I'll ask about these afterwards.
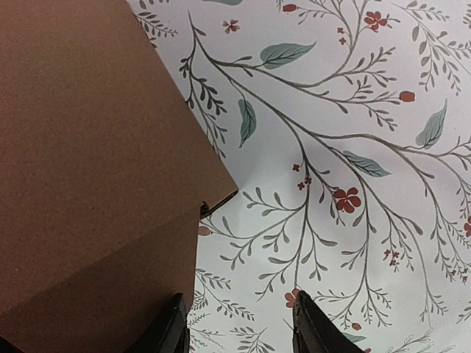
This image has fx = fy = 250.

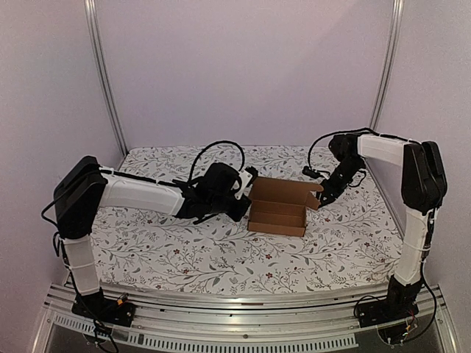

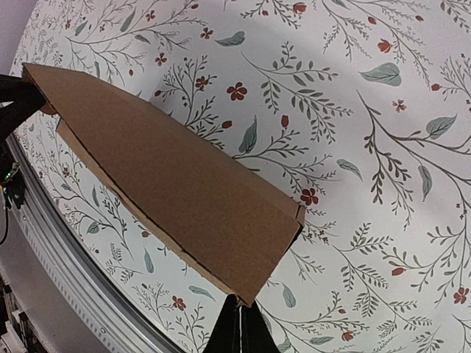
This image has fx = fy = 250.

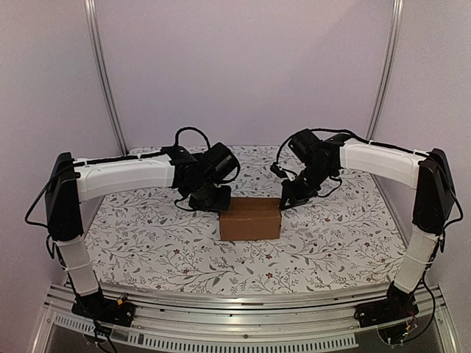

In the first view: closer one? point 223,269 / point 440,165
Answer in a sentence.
Point 440,165 is the nearer one.

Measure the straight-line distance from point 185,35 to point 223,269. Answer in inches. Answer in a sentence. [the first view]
They're about 6.4 inches apart.

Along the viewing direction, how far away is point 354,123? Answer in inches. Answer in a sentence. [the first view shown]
It's about 4.9 inches away.

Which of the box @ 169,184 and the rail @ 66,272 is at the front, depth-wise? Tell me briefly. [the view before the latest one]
The box, by the look of it.

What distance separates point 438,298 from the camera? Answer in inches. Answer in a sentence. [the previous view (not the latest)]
That's 6.1 inches.

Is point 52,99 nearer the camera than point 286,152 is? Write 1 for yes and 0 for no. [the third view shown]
1

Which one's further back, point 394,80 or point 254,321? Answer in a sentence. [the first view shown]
That's point 254,321.

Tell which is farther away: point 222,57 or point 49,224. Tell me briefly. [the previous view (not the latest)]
Point 49,224.

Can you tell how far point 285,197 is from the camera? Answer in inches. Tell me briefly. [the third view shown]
Depth: 7.4 inches.

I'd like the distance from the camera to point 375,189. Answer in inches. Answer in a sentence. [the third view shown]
Its depth is about 6.8 inches.

